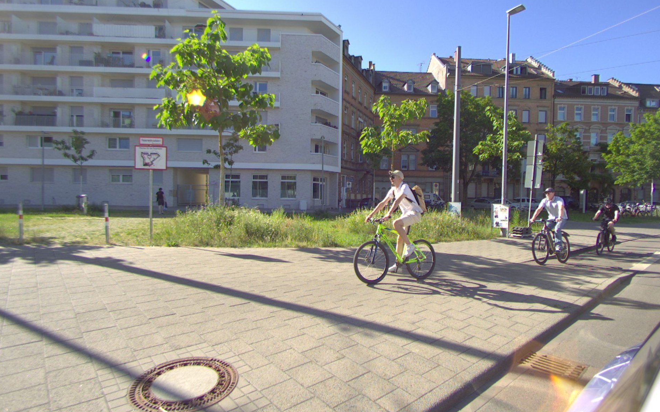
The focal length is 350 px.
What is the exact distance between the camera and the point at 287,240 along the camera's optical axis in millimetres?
9520

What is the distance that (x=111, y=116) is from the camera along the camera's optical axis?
33.2m

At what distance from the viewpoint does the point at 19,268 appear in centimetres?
562

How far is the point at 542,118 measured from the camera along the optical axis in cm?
5103

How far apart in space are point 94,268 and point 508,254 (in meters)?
9.25

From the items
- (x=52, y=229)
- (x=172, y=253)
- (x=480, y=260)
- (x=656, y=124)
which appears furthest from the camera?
(x=656, y=124)

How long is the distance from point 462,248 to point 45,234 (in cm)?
1172

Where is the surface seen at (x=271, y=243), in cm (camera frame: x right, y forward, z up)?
(-152, 909, -93)

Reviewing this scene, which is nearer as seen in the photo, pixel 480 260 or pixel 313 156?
pixel 480 260

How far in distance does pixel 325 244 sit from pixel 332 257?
1.73 meters

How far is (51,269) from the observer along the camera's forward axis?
5726mm

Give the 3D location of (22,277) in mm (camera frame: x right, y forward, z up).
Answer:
(-4574, 5148, -1024)

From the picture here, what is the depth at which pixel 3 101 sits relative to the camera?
3284 cm

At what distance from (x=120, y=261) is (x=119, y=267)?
22.6 inches

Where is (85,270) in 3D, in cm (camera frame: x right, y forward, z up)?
(-401, 570, -102)

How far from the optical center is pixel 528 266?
298 inches

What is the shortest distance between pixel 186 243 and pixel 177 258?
1.95 m

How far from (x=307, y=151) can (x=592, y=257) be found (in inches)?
1050

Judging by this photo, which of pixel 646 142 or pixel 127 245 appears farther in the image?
pixel 646 142

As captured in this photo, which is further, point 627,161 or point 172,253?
point 627,161

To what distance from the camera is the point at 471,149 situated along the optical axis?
30743mm

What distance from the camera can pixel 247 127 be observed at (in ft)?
39.1

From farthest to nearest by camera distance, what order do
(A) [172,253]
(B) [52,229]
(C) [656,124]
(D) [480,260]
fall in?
(C) [656,124], (B) [52,229], (D) [480,260], (A) [172,253]
